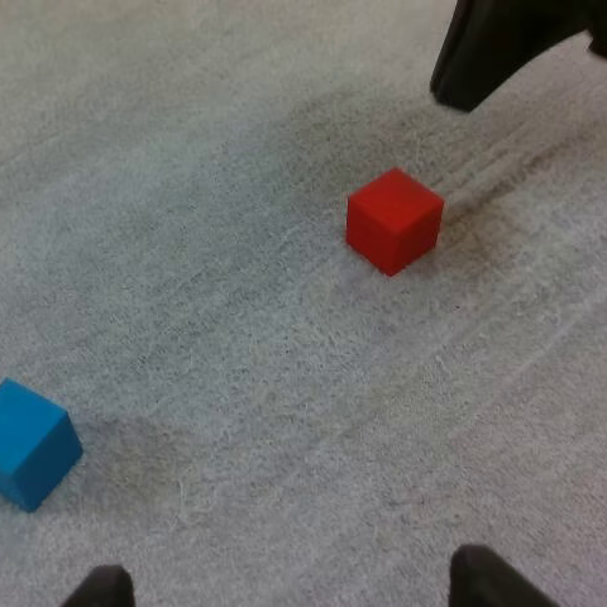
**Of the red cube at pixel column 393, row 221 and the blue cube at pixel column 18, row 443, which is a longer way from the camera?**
red cube

